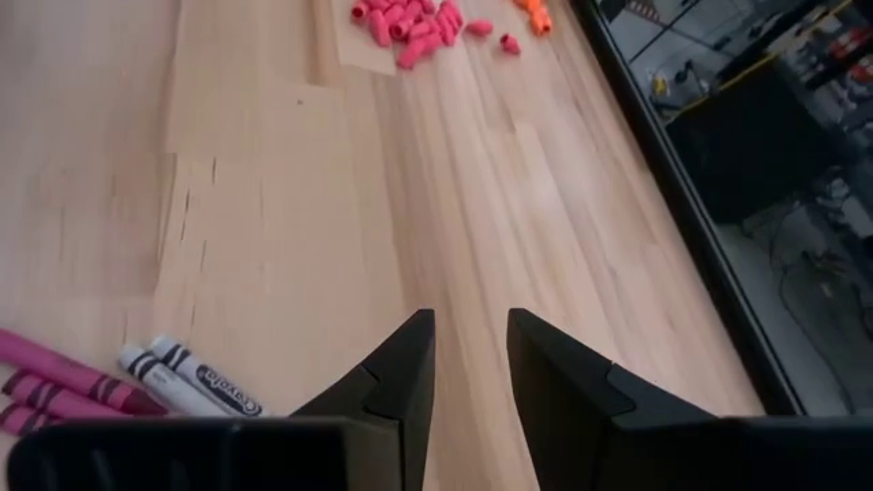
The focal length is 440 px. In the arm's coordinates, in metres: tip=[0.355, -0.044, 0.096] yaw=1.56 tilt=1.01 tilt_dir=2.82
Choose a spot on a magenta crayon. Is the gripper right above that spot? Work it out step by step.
Magenta crayon: pixel (29, 389)
Spot straight below the gripper: (349, 412)
Error right in the picture ≈ -0.108 m
Error up in the picture ≈ -0.006 m (as if seen from straight overhead; perspective puts the point's pixel above the landing spot)
Picture right, in the arm's axes = (cos(yaw), sin(yaw)) = (cos(1.56), sin(1.56)) = (0.011, 1.000)
Picture up, in the arm's axes = (-sin(yaw), cos(yaw)) = (-1.000, 0.011)
Move = error right × picture right + error up × picture up = -0.108 × (0.011, 1.000) + (-0.006) × (-1.000, 0.011) = (0.005, -0.108) m
Target = tip + move = (0.355, -0.044) + (0.005, -0.108) = (0.360, -0.152) m
Distance to move = √(0.005² + (-0.108)²) = 0.108 m
Lined up (within 0.02 m)? 0.108 ≥ 0.02, so no
